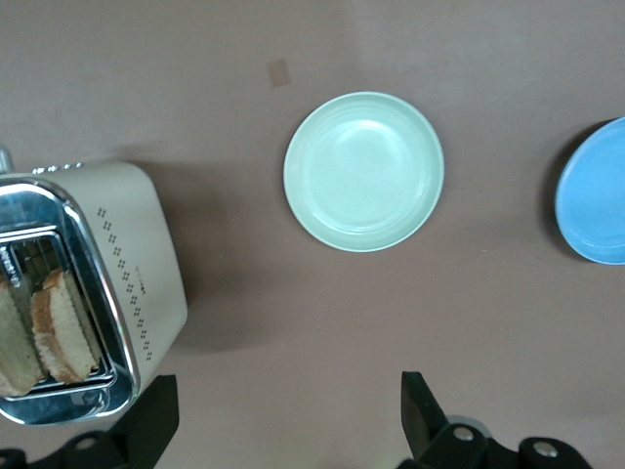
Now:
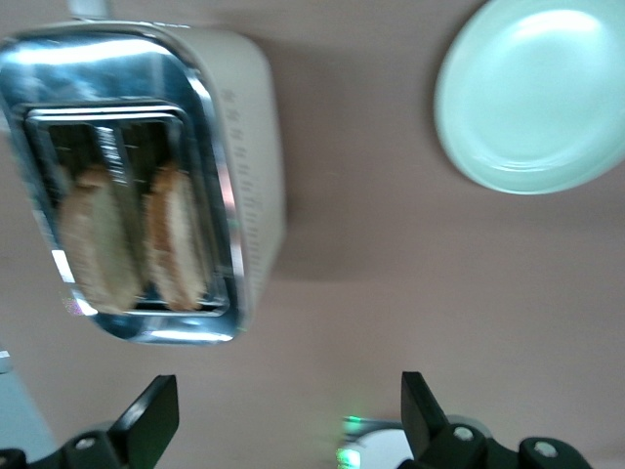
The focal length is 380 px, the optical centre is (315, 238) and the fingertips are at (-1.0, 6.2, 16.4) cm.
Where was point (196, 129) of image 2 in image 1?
[71, 240]
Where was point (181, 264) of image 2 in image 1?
[65, 343]
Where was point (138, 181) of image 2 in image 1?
[33, 283]
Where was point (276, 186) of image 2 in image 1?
[168, 272]
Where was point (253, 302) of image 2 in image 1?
[141, 370]
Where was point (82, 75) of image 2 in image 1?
out of view
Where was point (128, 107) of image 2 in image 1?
[19, 231]
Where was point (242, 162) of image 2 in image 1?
[118, 258]
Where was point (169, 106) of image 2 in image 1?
[49, 226]
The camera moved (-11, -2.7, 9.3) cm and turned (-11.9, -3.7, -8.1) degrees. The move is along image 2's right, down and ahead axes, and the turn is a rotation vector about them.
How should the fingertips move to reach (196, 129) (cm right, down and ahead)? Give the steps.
Match in image 1: (71, 240)
Lens distortion: small
Without the rotation = (71, 240) rotated by (11.9, 3.7, 8.1) degrees = (105, 129)
Disparity in x = 105 - 196 = -91 px
Pixels from centre = 105 - 315 = -210 px
Depth = (focal length * move right - pixels from centre * move ahead) / disparity = (380 * (-11) - (-210) * 9.3) / (-91) = (-4180 - (-1953)) / (-91) = -2227 / (-91) = 24.5 cm
Right of the camera = (x - centre x) * depth / focal length = (196 - 315) * 24.5 / 380 = -7.7 cm
Down from the camera = (y - centre y) * depth / focal length = (129 - 238) * 24.5 / 380 = -7.0 cm
Offset = (right, down, depth) - fingertips = (-7.7, -7.0, 24.5) - (-1.0, 6.2, 16.4) = (-6.7, -13.2, 8.1) cm
Would the fingertips close on that exact spot? no
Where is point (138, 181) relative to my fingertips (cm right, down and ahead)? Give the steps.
Match in image 1: (33, 283)
Lens distortion: small
Without the rotation = (33, 283) rotated by (11.9, 3.7, 8.1) degrees = (70, 167)
Disparity in x = 70 - 138 = -68 px
Pixels from centre = 70 - 315 = -245 px
Depth = (focal length * move right - pixels from centre * move ahead) / disparity = (380 * (-11) - (-245) * 9.3) / (-68) = (-4180 - (-2278.5)) / (-68) = -1901.5 / (-68) = 28.0 cm
Right of the camera: about -13.1 cm
Down from the camera: about -4.3 cm
Offset = (right, down, depth) - fingertips = (-13.1, -4.3, 28.0) - (-1.0, 6.2, 16.4) = (-12.1, -10.5, 11.6) cm
Would the fingertips close on that exact spot? no
